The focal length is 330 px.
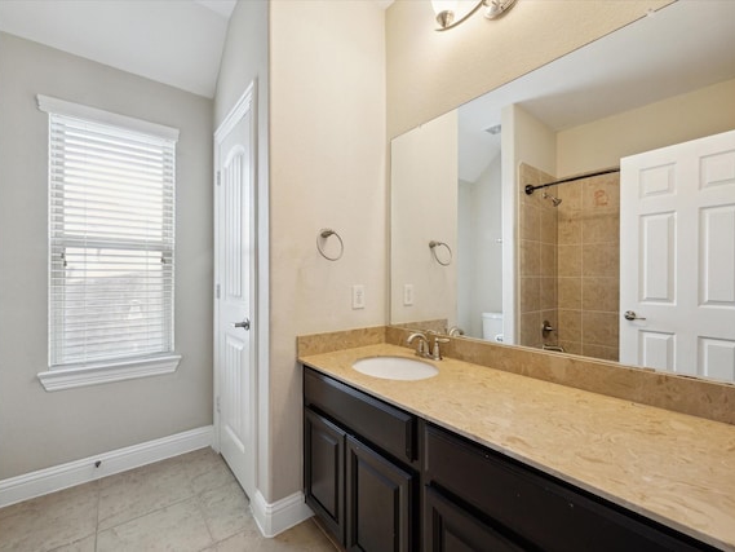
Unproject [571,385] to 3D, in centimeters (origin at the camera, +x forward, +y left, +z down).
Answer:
(115, -73, 39)

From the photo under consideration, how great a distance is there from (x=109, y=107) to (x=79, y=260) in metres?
0.96

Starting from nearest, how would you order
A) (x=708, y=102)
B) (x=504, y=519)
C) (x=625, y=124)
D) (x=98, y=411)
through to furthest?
1. (x=504, y=519)
2. (x=708, y=102)
3. (x=625, y=124)
4. (x=98, y=411)

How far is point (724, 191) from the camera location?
88 cm

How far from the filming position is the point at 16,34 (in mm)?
1821

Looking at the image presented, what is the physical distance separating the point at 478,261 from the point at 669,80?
869 mm

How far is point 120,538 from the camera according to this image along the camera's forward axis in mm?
1567

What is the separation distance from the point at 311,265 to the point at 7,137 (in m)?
1.76

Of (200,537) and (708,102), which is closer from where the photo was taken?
(708,102)

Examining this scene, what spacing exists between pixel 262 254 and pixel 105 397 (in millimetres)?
1478

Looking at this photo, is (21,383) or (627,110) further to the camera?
(21,383)

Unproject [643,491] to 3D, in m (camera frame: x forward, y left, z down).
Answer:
(0.58, -0.51, 0.39)

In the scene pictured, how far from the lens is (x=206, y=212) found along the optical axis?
240 centimetres

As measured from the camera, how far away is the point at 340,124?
1759 millimetres

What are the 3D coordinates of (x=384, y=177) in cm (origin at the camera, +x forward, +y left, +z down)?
(194, -10, -58)

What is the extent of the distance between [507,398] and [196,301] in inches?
84.3

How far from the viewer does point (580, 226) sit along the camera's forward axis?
1.19m

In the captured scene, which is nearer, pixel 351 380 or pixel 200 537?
pixel 351 380

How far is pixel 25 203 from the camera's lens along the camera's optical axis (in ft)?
6.02

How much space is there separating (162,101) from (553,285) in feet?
8.58

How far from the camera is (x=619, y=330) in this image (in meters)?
1.08

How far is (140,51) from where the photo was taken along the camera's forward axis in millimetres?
2072

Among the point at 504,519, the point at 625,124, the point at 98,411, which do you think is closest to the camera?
the point at 504,519
